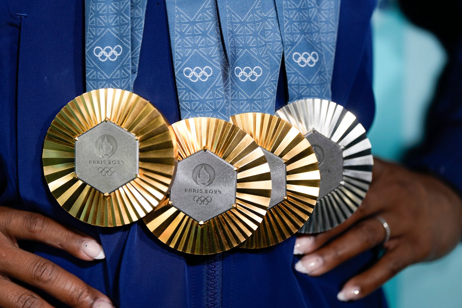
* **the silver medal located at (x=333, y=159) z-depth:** 31 cm
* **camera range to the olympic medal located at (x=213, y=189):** 28 cm
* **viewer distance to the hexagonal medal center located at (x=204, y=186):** 28 cm
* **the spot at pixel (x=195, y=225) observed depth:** 28 cm
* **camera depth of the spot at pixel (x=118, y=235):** 29 cm
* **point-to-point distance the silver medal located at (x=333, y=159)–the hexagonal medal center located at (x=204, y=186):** 9 cm
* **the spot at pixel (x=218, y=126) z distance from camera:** 28 cm
